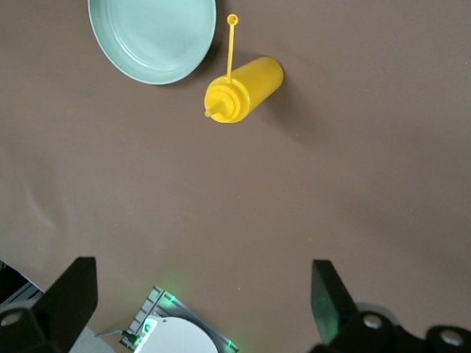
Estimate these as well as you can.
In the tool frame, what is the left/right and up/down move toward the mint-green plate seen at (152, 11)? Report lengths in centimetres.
Left by 10 cm; up by 19 cm.
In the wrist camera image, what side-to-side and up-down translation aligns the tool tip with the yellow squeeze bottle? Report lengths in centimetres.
Right by 2 cm; up by 8 cm.
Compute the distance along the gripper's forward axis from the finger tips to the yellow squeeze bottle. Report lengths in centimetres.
19 cm.
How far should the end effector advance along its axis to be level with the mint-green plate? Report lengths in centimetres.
38 cm.
